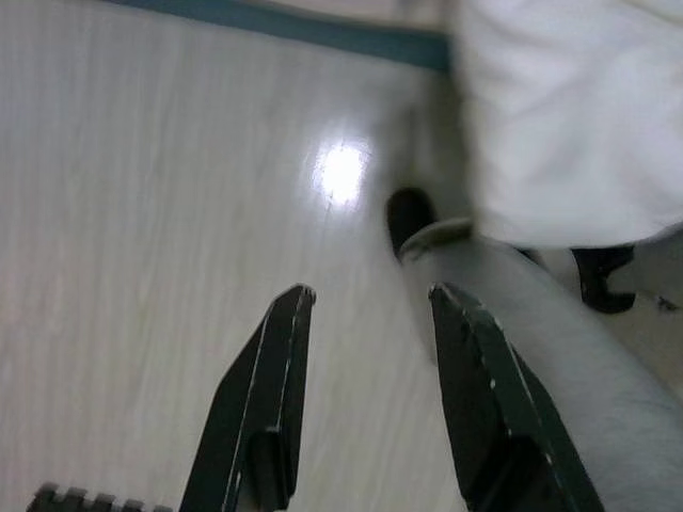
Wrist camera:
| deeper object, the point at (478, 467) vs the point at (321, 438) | The point at (321, 438). |
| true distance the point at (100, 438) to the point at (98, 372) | 130 millimetres. |
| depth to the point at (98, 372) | 720 millimetres. |
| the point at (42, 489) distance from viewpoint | 771 millimetres. |
